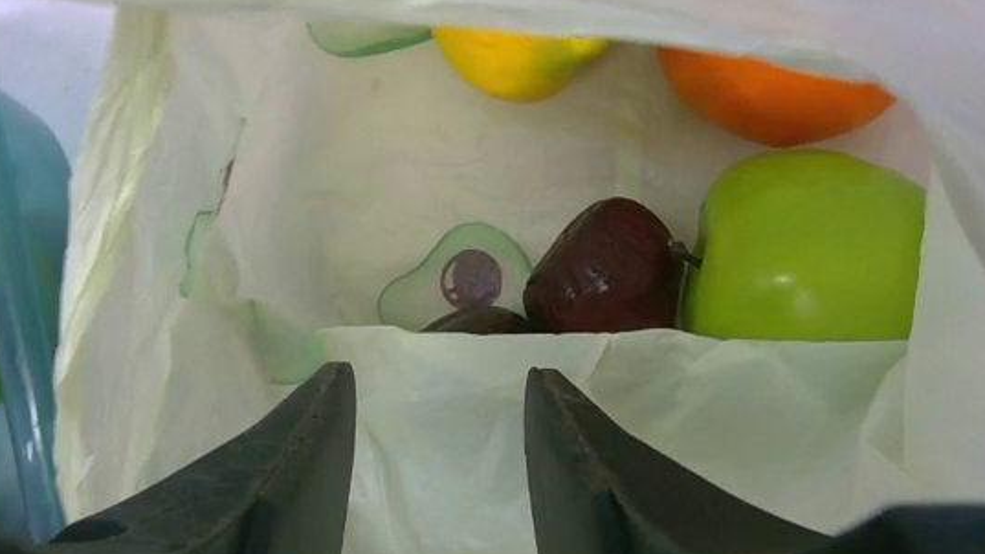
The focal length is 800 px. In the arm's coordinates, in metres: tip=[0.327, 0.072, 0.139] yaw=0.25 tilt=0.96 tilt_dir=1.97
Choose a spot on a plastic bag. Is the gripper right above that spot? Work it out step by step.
Plastic bag: at (710, 433)
Going straight down, the gripper lands at: (488, 371)
Offset right in the image ≈ 0.056 m
Offset up in the image ≈ -0.015 m
Image right, in the arm's axes = (cos(yaw), sin(yaw)) = (cos(0.25), sin(0.25)) = (0.969, 0.247)
Image up, in the arm's axes = (-sin(yaw), cos(yaw)) = (-0.247, 0.969)
Move = offset right · image right + offset up · image up = 0.056 · (0.969, 0.247) + (-0.015) · (-0.247, 0.969) = (0.058, -0.001) m
Goal = tip + move = (0.327, 0.072) + (0.058, -0.001) = (0.385, 0.071) m
Distance to move = √(0.058² + (-0.001)²) = 0.058 m
Lined up (within 0.02 m)? 0.058 ≥ 0.02, so no
